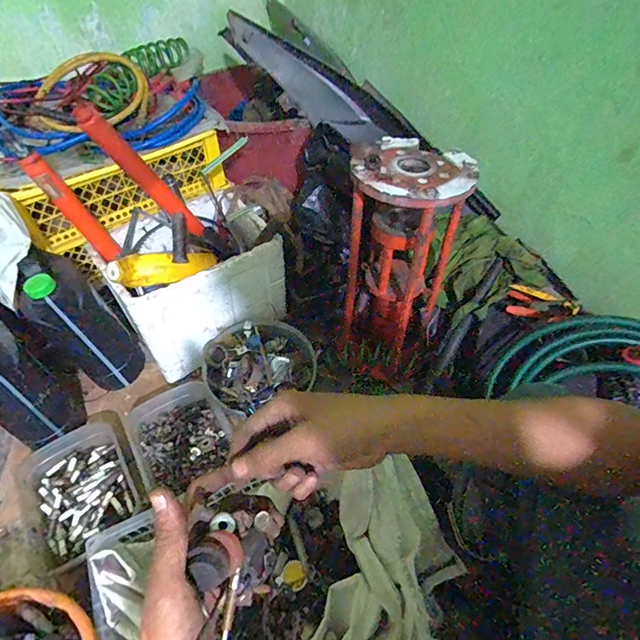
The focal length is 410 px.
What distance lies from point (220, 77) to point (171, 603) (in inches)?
45.82

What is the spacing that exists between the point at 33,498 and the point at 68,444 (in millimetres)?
101

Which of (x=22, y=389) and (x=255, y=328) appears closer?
(x=22, y=389)

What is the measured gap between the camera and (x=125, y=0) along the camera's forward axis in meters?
0.89

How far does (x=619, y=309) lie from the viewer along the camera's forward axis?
0.94 metres

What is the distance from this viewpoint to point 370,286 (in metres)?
0.83

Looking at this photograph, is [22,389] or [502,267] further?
[502,267]

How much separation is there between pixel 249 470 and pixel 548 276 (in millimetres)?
800

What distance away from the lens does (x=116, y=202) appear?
0.85m

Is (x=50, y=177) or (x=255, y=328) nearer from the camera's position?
(x=50, y=177)

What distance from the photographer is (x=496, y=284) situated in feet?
2.89

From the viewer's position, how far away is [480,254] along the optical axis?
0.90m

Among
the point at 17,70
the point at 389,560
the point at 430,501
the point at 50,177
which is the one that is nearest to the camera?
the point at 389,560

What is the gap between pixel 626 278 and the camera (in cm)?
85.4

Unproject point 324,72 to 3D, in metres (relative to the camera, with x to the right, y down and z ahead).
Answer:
(0.010, -0.538, 0.897)

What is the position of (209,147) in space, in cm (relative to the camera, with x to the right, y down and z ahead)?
(-23.8, -37.1, 88.4)

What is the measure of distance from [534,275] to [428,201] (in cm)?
39.0

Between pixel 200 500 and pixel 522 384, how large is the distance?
727 millimetres

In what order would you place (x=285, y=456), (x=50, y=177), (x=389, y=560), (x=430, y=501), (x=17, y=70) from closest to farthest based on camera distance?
(x=285, y=456) → (x=389, y=560) → (x=430, y=501) → (x=50, y=177) → (x=17, y=70)

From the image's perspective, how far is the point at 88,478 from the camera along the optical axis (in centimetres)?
75.9

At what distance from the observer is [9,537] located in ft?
2.38

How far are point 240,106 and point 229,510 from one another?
3.533 feet

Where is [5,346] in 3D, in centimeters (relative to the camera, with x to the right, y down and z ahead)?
(-51.5, 4.3, 67.5)
